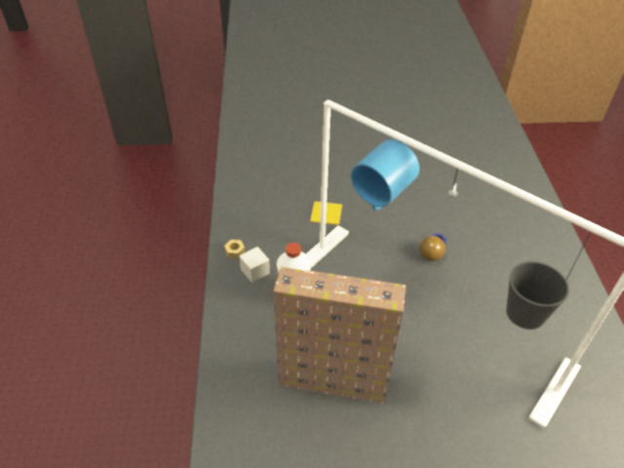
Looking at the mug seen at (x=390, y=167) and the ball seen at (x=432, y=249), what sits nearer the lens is the mug.
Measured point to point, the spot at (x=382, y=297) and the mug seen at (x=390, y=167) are 21.9 cm apart.
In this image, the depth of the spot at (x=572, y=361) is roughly 102.1 cm.
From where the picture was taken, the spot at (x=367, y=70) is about 189.7 cm away.
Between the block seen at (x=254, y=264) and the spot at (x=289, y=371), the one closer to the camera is the spot at (x=289, y=371).
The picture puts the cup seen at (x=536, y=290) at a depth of 98.8 cm.
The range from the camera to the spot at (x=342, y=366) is 102.1 cm.
